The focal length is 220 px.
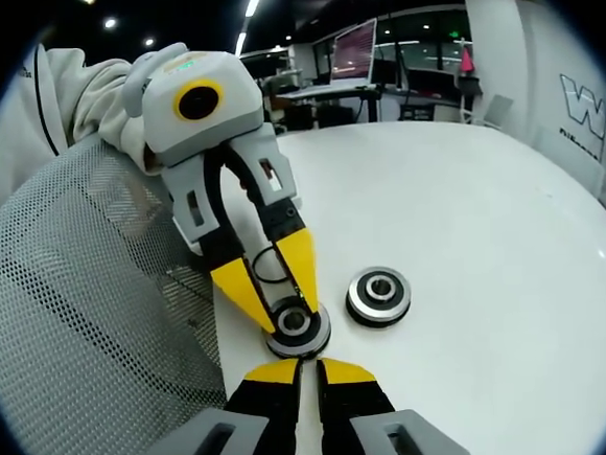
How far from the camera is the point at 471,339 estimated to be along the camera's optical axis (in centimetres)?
10.5

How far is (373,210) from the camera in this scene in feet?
0.762

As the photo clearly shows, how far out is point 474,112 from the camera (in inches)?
60.40

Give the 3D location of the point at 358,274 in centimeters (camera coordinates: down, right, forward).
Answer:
(3.2, 3.8, 14.5)

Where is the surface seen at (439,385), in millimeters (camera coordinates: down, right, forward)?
(93, 83, 89)

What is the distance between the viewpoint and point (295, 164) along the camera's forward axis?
0.360 m

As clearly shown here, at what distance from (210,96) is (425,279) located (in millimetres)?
192

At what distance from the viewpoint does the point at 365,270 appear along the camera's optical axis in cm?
14.8

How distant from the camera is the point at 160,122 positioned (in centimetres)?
9.0

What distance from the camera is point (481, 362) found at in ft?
0.295

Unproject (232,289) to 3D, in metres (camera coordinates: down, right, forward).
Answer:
(0.033, -0.039, 0.113)

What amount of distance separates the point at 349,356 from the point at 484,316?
0.362 feet

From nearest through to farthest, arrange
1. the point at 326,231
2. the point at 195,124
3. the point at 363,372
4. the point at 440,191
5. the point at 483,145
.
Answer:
the point at 363,372 < the point at 195,124 < the point at 326,231 < the point at 440,191 < the point at 483,145

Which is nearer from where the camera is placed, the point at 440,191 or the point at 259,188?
the point at 259,188

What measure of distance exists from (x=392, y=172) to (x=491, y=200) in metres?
0.160

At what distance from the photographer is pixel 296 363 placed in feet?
0.309

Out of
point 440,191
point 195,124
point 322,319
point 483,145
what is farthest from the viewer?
point 483,145

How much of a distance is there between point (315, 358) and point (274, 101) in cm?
399.4

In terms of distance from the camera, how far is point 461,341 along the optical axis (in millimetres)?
107

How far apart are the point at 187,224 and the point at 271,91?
154.22 inches

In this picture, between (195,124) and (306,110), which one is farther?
(306,110)

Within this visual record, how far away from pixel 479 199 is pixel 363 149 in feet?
0.755

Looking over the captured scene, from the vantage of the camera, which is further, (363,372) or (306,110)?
(306,110)
